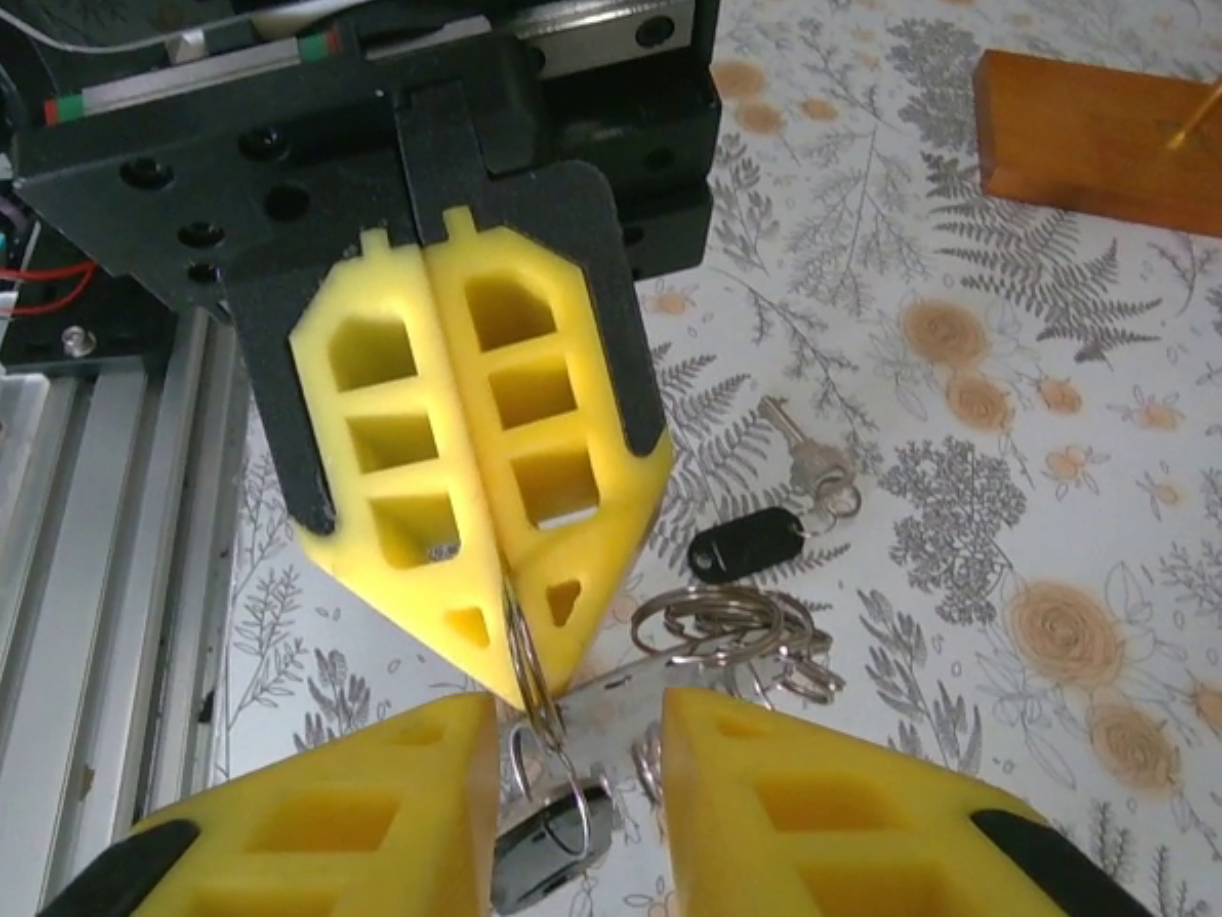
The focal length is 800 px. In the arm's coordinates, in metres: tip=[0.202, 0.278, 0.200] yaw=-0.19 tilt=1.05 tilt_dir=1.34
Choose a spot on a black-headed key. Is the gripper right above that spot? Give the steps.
Black-headed key: pixel (751, 540)
Where the gripper would land: (544, 888)
Offset right in the picture ≈ 0.080 m
Offset up in the picture ≈ 0.117 m
Picture right, in the arm's axes = (cos(yaw), sin(yaw)) = (cos(-0.19), sin(-0.19)) = (0.982, -0.189)
Picture up, in the arm's axes = (-sin(yaw), cos(yaw)) = (0.189, 0.982)
Move = offset right × picture right + offset up × picture up = 0.080 × (0.982, -0.189) + 0.117 × (0.189, 0.982) = (0.101, 0.100) m
Goal = tip + move = (0.202, 0.278) + (0.101, 0.100) = (0.303, 0.378) m
Distance to move = √(0.101² + 0.100²) = 0.142 m
Lined up (within 0.02 m)? 0.142 ≥ 0.02, so no
